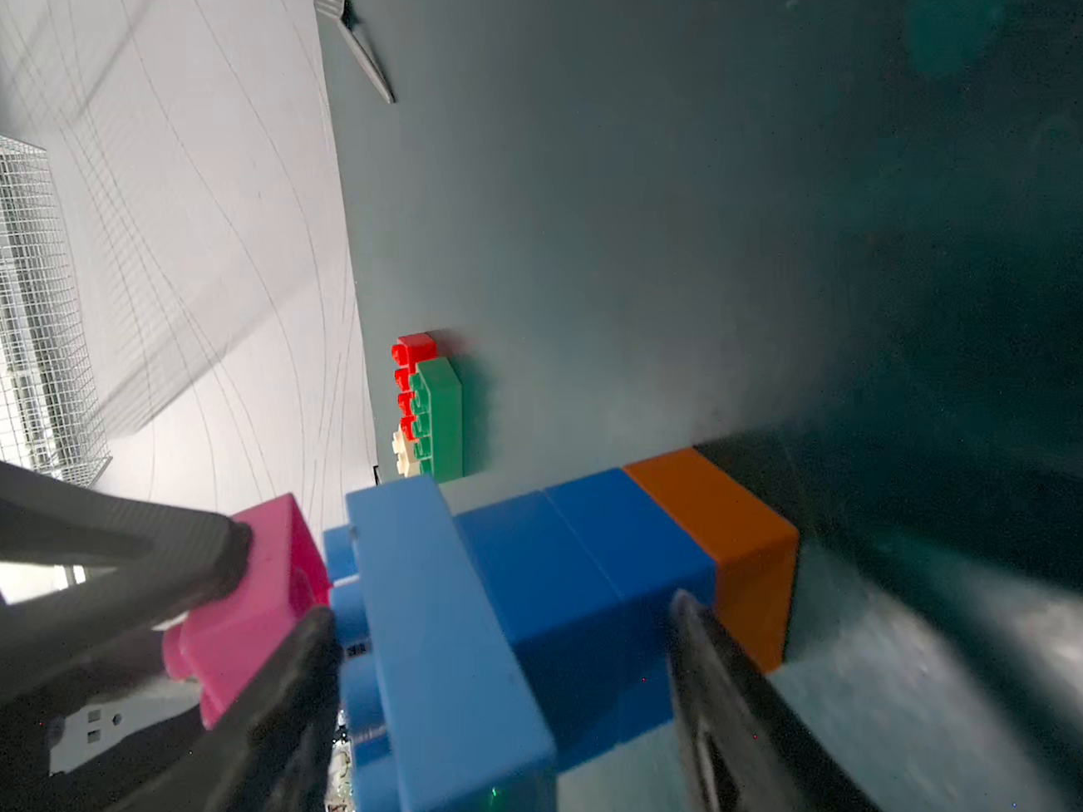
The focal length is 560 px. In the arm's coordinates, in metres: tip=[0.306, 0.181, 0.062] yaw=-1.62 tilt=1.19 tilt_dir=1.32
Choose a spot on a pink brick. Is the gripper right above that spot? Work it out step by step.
Pink brick: pixel (268, 582)
Spot straight below the gripper: (744, 559)
Gap right in the image ~ -0.024 m
Gap up in the image ~ 0.003 m
Image right, in the arm's axes = (cos(yaw), sin(yaw)) = (cos(-1.62), sin(-1.62)) = (-0.049, -0.999)
Image up, in the arm's axes = (-sin(yaw), cos(yaw)) = (0.999, -0.049)
Move = gap right * image right + gap up * image up = -0.024 * (-0.049, -0.999) + 0.003 * (0.999, -0.049) = (0.004, 0.024) m
Target = tip + move = (0.306, 0.181) + (0.004, 0.024) = (0.310, 0.205) m
Distance to move = sqrt(0.004**2 + 0.024**2) = 0.024 m
Lined up (within 0.02 m)? 0.024 >= 0.02, so no
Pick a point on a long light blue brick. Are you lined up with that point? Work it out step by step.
Long light blue brick: pixel (434, 608)
Spot straight below the gripper: (744, 559)
Gap right in the image ~ 0.005 m, after correcting for the viewing angle (in raw pixels, the point is left of the landing spot)
Gap up in the image ~ 0.014 m, after correcting for the viewing angle (in raw pixels, the point is below the landing spot)
Image right, in the arm's axes = (cos(yaw), sin(yaw)) = (cos(-1.62), sin(-1.62)) = (-0.049, -0.999)
Image up, in the arm's axes = (-sin(yaw), cos(yaw)) = (0.999, -0.049)
Move = gap right * image right + gap up * image up = 0.005 * (-0.049, -0.999) + 0.014 * (0.999, -0.049) = (0.014, -0.006) m
Target = tip + move = (0.306, 0.181) + (0.014, -0.006) = (0.320, 0.175) m
Distance to move = sqrt(0.014**2 + (-0.006)**2) = 0.015 m
Lined up (within 0.02 m)? 0.015 < 0.02, so yes
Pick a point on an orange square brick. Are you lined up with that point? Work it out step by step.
Orange square brick: pixel (735, 533)
Spot straight below the gripper: (744, 559)
Gap right in the image ~ 0.006 m
Gap up in the image ~ 0.012 m
Image right, in the arm's axes = (cos(yaw), sin(yaw)) = (cos(-1.62), sin(-1.62)) = (-0.049, -0.999)
Image up, in the arm's axes = (-sin(yaw), cos(yaw)) = (0.999, -0.049)
Move = gap right * image right + gap up * image up = 0.006 * (-0.049, -0.999) + 0.012 * (0.999, -0.049) = (0.012, -0.007) m
Target = tip + move = (0.306, 0.181) + (0.012, -0.007) = (0.318, 0.174) m
Distance to move = sqrt(0.012**2 + (-0.007)**2) = 0.014 m
Lined up (within 0.02 m)? 0.014 < 0.02, so yes
